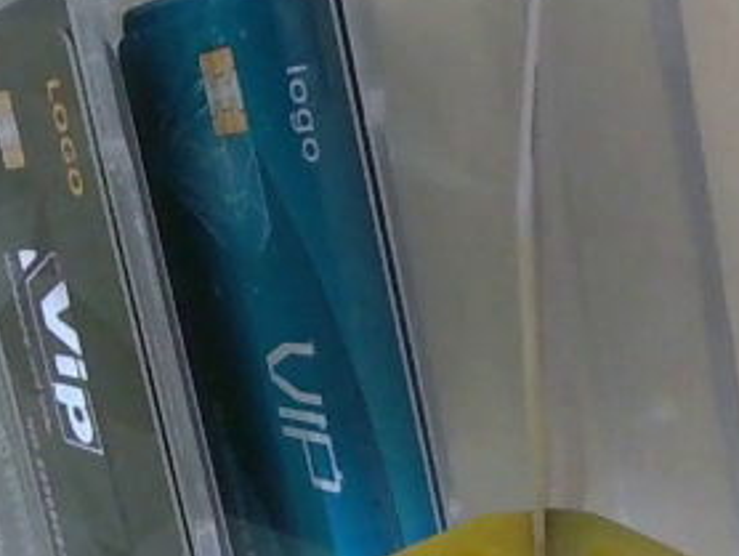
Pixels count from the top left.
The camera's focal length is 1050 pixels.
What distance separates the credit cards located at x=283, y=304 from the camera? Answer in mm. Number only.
135
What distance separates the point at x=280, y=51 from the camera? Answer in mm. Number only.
123
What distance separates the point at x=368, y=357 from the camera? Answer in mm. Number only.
127
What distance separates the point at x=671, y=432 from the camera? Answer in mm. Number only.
178
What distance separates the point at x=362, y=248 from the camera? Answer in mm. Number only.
123
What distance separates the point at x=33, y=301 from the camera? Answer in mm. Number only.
160
